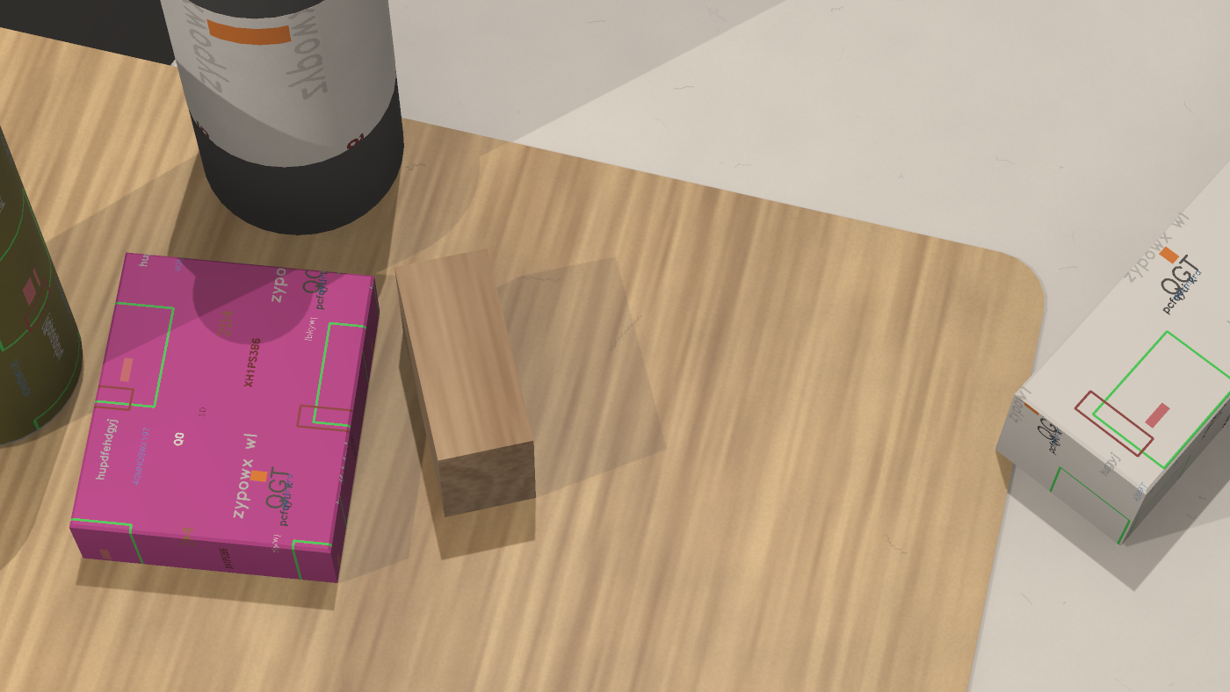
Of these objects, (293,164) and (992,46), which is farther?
(992,46)

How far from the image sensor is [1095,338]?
28.28 inches

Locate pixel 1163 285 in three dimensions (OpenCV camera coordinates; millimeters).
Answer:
(150, -16, 726)

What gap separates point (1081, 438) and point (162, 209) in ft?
0.90

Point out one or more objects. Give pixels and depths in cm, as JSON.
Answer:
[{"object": "block", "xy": [466, 382], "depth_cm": 70.9}]

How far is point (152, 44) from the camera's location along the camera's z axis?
5.223 ft

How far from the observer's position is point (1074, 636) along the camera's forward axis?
2.370ft

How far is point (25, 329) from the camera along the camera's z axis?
696 mm

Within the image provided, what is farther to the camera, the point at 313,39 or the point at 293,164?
the point at 293,164

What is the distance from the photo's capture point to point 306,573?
720 millimetres

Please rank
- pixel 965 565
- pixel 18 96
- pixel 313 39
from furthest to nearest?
1. pixel 18 96
2. pixel 965 565
3. pixel 313 39

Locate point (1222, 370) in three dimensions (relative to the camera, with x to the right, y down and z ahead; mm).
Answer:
(164, 7, 715)

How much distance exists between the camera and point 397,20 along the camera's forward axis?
80.7 cm

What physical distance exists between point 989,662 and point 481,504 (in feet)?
0.48

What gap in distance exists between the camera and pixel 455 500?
0.72 meters

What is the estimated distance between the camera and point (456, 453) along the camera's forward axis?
2.296 ft

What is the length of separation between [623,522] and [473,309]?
0.07 meters

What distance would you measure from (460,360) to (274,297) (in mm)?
61
